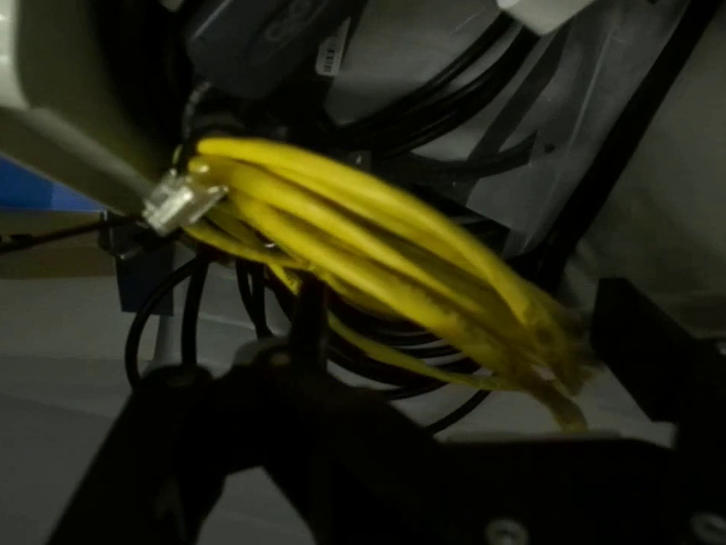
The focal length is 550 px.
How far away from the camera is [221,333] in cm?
35.6

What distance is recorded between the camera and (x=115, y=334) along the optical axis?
0.366m

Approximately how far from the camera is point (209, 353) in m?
0.357

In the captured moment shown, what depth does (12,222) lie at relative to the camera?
29.7cm

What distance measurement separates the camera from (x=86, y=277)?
361mm
